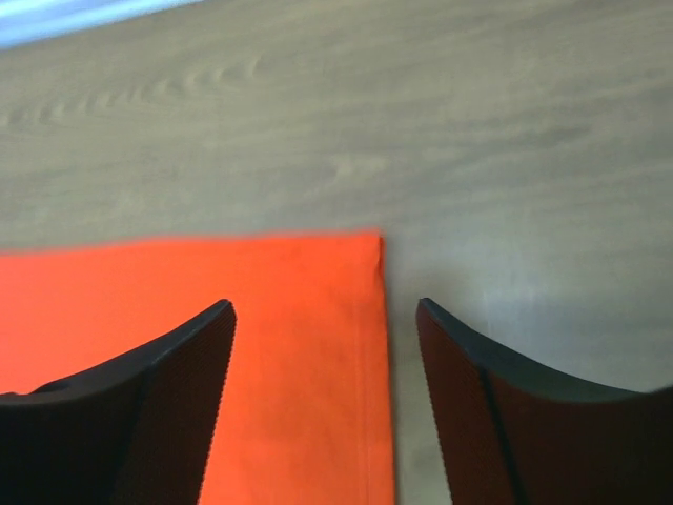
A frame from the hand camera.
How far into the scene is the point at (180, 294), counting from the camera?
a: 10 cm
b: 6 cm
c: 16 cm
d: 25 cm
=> d
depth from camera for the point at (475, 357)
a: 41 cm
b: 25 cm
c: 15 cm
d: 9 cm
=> d
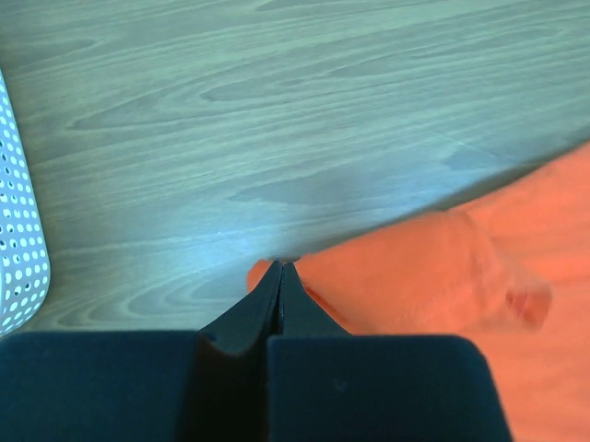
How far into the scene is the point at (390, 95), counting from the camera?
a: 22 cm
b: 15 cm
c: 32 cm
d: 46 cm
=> c
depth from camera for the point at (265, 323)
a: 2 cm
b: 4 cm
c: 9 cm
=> c
